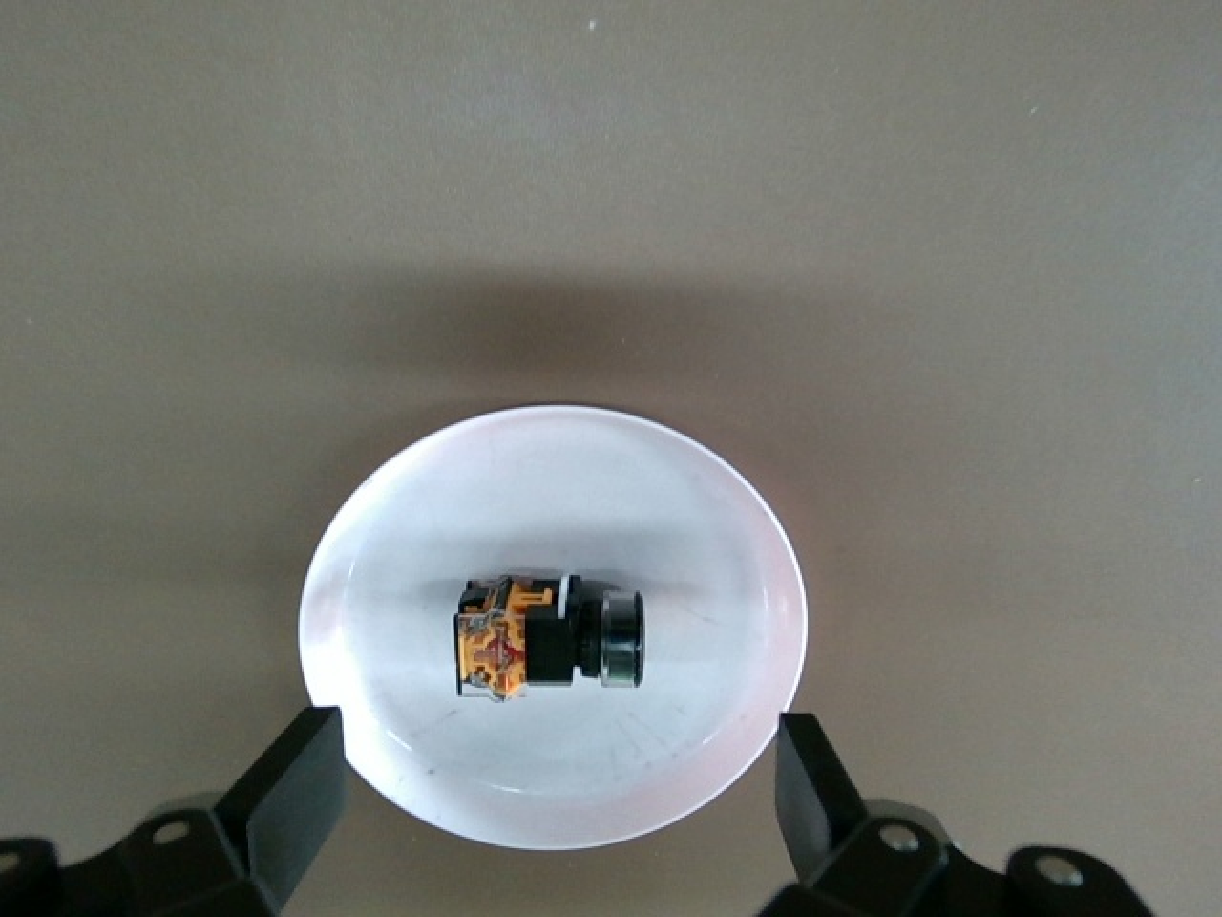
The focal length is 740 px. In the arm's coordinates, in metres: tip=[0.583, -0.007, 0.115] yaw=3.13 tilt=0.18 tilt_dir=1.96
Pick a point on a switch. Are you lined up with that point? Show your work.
Switch: at (543, 635)
Spot straight below the gripper: (561, 536)
Error right in the image ~ -0.008 m
Error up in the image ~ -0.025 m
Image right, in the arm's axes = (cos(yaw), sin(yaw)) = (cos(3.13), sin(3.13)) = (-1.000, 0.012)
Image up, in the arm's axes = (-sin(yaw), cos(yaw)) = (-0.012, -1.000)
Move = error right * image right + error up * image up = -0.008 * (-1.000, 0.012) + (-0.025) * (-0.012, -1.000) = (0.008, 0.025) m
New position = tip + move = (0.583, -0.007) + (0.008, 0.025) = (0.591, 0.018) m
Length of the move = sqrt(0.008**2 + 0.025**2) = 0.026 m
Lined up (within 0.02 m)? 0.026 >= 0.02, so no
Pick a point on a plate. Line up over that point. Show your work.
Plate: at (726, 556)
Spot straight below the gripper: (561, 536)
Error right in the image ~ 0.061 m
Error up in the image ~ -0.009 m
Image right, in the arm's axes = (cos(yaw), sin(yaw)) = (cos(3.13), sin(3.13)) = (-1.000, 0.012)
Image up, in the arm's axes = (-sin(yaw), cos(yaw)) = (-0.012, -1.000)
Move = error right * image right + error up * image up = 0.061 * (-1.000, 0.012) + (-0.009) * (-0.012, -1.000) = (-0.061, 0.010) m
New position = tip + move = (0.583, -0.007) + (-0.061, 0.010) = (0.522, 0.003) m
Length of the move = sqrt((-0.061)**2 + 0.010**2) = 0.062 m
Already lined up (within 0.02 m)? 0.062 >= 0.02, so no
